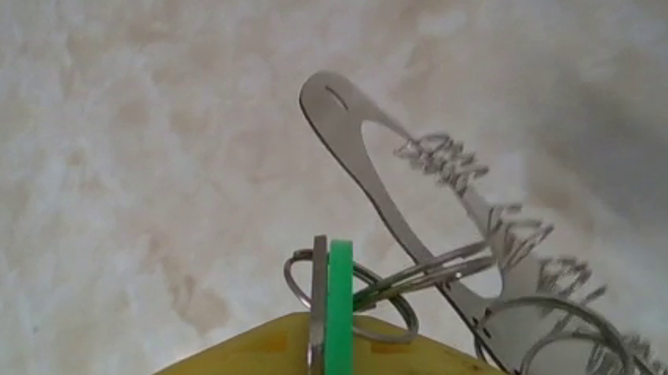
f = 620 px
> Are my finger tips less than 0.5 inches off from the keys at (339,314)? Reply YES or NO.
NO
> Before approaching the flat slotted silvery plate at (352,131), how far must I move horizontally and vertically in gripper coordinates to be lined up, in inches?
You'd move 0.5 inches to the right and 3.3 inches down.
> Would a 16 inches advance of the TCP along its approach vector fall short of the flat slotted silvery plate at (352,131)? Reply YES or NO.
NO
